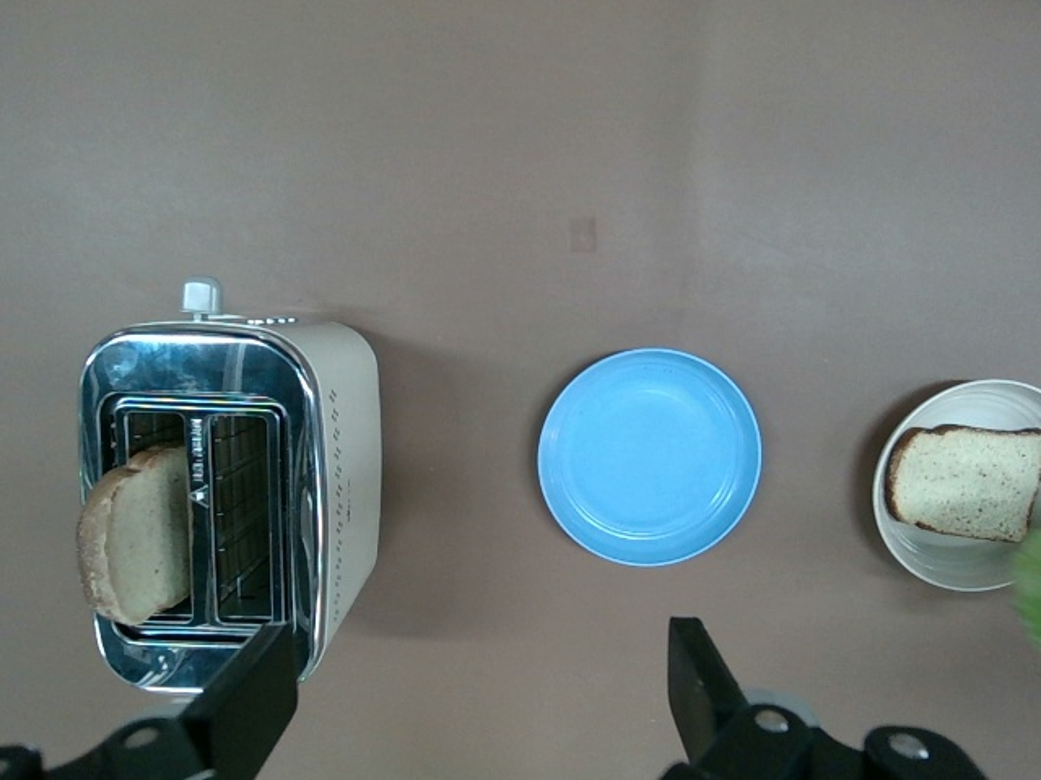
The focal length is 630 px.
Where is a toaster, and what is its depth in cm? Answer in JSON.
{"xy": [269, 398], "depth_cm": 38.6}
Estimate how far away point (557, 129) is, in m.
0.538
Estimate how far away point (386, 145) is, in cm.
53.9
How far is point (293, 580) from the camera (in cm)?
40.8
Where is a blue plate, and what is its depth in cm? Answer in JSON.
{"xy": [648, 446], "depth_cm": 57.2}
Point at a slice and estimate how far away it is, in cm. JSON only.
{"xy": [135, 520], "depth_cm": 37.6}
